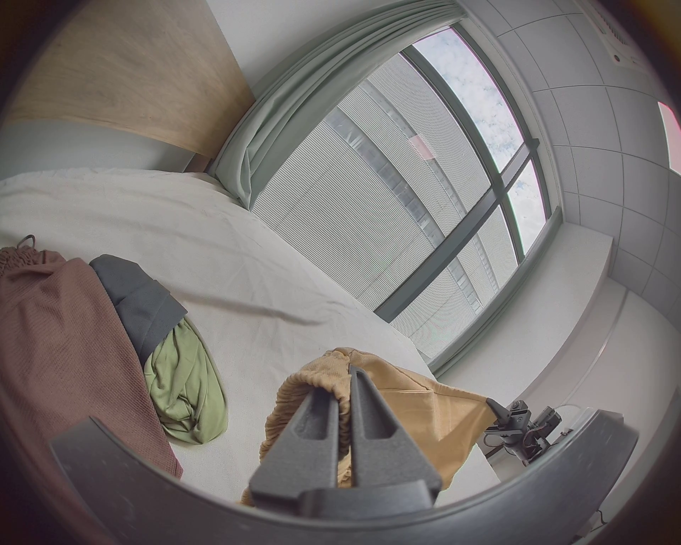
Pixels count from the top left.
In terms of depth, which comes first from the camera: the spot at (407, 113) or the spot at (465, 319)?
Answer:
the spot at (407, 113)
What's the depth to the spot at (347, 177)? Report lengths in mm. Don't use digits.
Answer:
one thousand seventy-one millimetres
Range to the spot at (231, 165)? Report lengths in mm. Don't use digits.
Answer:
seven hundred twenty-four millimetres
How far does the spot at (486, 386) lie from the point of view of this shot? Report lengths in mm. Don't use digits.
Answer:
one thousand three hundred sixty-six millimetres
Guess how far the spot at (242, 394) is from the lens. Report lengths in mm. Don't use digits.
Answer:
two hundred eighteen millimetres
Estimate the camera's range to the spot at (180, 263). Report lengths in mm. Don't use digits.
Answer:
two hundred ninety millimetres
